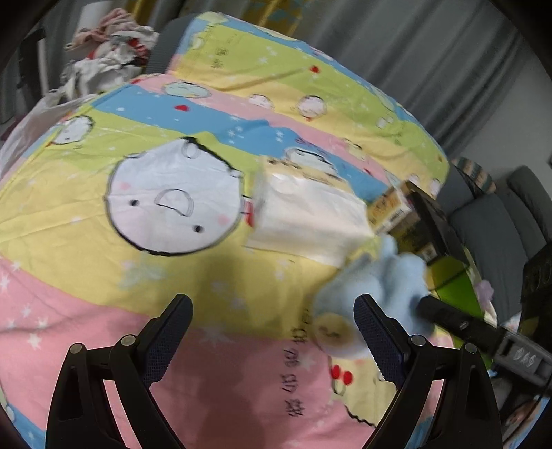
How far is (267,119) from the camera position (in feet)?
1.223

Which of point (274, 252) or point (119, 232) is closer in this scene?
point (119, 232)

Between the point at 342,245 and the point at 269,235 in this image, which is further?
the point at 342,245

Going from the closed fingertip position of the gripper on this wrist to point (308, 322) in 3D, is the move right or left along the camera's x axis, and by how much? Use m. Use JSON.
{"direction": "right", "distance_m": 0.031}

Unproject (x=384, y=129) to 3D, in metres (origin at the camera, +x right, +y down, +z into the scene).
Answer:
(0.333, -0.321, 0.519)

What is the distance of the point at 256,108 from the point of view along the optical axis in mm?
395

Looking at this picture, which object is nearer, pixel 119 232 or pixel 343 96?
pixel 119 232

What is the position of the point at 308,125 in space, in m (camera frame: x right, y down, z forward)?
(0.084, -0.266, 0.459)

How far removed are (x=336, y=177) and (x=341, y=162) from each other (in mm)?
177

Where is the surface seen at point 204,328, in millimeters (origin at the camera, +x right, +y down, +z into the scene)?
(-50, 66, 137)

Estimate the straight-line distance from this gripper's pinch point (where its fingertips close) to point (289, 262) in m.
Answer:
0.078

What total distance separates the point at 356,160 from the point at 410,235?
27.2 cm

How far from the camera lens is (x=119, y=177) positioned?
16.6 cm

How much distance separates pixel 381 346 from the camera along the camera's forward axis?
0.074 m

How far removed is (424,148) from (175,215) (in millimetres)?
753

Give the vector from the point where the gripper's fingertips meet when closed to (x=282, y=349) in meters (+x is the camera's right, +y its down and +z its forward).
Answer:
(0.007, 0.054, 0.021)

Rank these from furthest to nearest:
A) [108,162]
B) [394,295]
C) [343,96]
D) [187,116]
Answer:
[343,96]
[187,116]
[108,162]
[394,295]

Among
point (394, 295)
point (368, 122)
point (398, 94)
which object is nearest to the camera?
point (394, 295)

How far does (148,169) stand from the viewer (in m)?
0.189

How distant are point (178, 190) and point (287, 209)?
11.2cm

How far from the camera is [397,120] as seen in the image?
519mm

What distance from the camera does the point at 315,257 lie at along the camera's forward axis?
0.216 metres

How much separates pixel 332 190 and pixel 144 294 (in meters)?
0.195

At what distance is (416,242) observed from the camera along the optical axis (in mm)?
246

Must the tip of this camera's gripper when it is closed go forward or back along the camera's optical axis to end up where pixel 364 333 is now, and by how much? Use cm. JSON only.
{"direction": "back", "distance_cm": 3.7}

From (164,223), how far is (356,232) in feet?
0.592

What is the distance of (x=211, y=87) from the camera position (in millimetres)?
391
